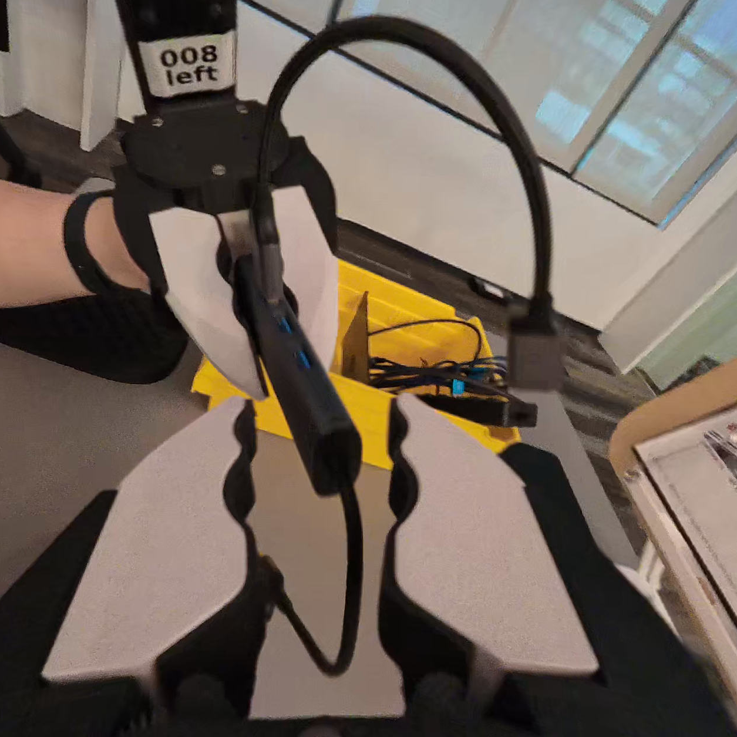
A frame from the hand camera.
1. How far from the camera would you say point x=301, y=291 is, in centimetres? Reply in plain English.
The estimated depth of point x=301, y=291 from the camera is 19.0 centimetres.
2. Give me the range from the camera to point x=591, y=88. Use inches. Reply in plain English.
From the viewpoint of this photo, point x=591, y=88 is 110.1 inches away.
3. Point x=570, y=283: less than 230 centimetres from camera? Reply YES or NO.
NO
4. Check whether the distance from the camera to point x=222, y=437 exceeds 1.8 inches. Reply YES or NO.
YES
